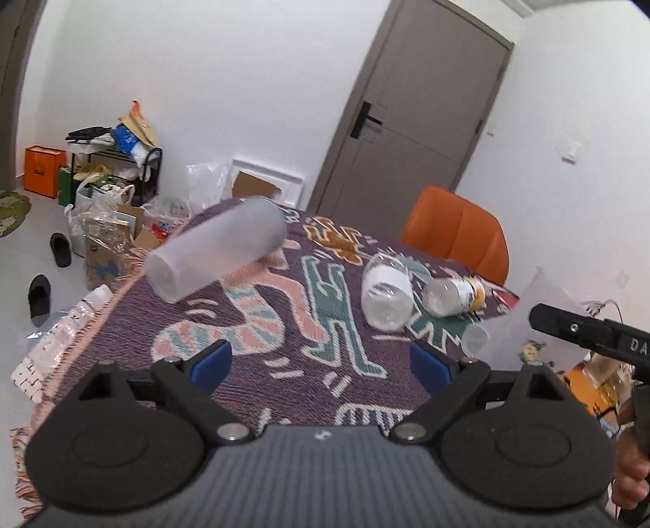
Operator: i need the depth for the point at column 306, row 175
[A] 326.3 cm
[B] 98.8 cm
[C] 593.1 cm
[D] 179.6 cm
Robot: [D]
Operator: How far is the point at column 540, row 94 from me, looking through this camera?
[A] 111.4 cm
[B] 71.1 cm
Robot: [A]
Operator: The frosted tall tumbler at column 215, row 248 and the cloth at column 260, row 325: distance?
[A] 9.8 cm
[B] 19.4 cm
Robot: [A]
Operator: Checking: how far is the point at column 485, row 136 from my camera right now?
[A] 276.7 cm
[B] 161.0 cm
Robot: [B]
Operator: Estimate how far from the lens the orange chair at column 459, row 236 is.
[A] 48.1 cm
[B] 100.8 cm
Robot: [B]
Operator: Figure out whether the point at column 146, row 105 or the cloth at column 260, row 325 is nearer the camera.
[A] the cloth at column 260, row 325
[B] the point at column 146, row 105
Robot: [A]
